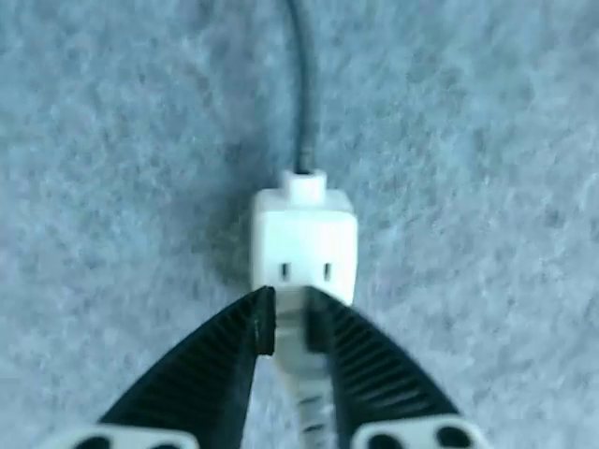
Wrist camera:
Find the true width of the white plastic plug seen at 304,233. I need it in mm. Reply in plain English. Roughly 29 millimetres.
